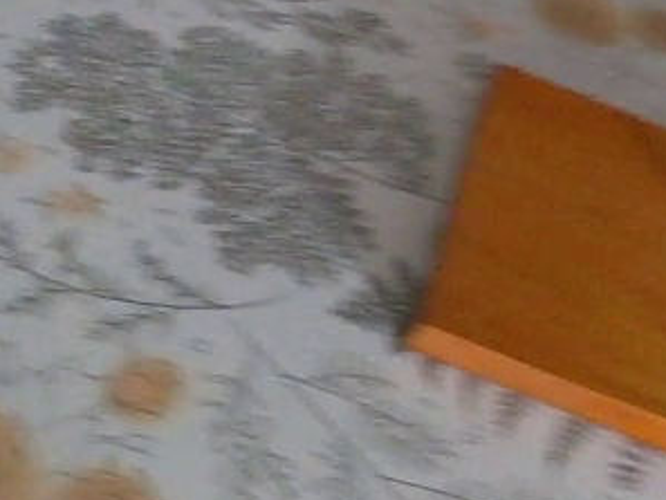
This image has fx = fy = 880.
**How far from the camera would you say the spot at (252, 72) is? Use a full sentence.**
From the viewpoint of this photo, the spot at (252, 72) is 0.324 m away.

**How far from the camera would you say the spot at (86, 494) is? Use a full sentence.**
From the viewpoint of this photo, the spot at (86, 494) is 0.233 m away.

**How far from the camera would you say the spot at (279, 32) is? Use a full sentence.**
From the viewpoint of this photo, the spot at (279, 32) is 0.337 m away.

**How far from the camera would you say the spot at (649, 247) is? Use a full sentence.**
From the viewpoint of this photo, the spot at (649, 247) is 0.300 m away.

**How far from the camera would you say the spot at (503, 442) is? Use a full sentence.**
From the viewpoint of this photo, the spot at (503, 442) is 0.269 m away.

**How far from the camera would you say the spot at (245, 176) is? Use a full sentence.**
From the viewpoint of this photo, the spot at (245, 176) is 0.299 m away.

